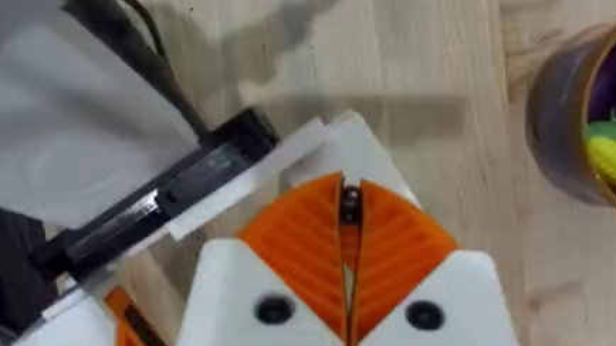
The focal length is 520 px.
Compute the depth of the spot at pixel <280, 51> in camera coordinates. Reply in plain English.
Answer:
Estimated at 14.9 inches.
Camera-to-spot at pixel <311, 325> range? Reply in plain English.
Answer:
Its depth is about 5.2 inches.
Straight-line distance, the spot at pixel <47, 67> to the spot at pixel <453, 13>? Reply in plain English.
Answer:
Somewhere around 12.2 inches.
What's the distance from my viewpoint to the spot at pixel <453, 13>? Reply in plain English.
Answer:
Roughly 14.8 inches.
